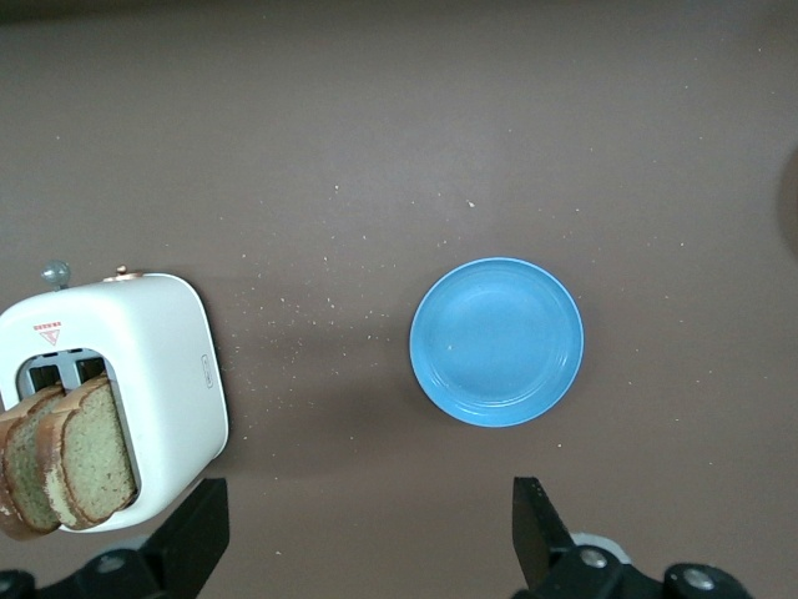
For alignment with the gripper, which side of the frame should the blue plate @ (496, 336) be shifted toward? left
Across the image, toward the toaster, which way does the blue plate @ (496, 336) need to go? Left or right? left
Which side of the image would the slice move toward on its way to the blue plate @ (496, 336), the left or the right? right
Depth check: is the slice closer to or farther from the camera than the blue plate @ (496, 336) is? Answer closer or farther. closer
Is the slice located up or down from the blue plate @ (496, 336), as seen in the picture? down
Assuming the slice stays put, should the toaster be carried down or up in the picture to reach it? down
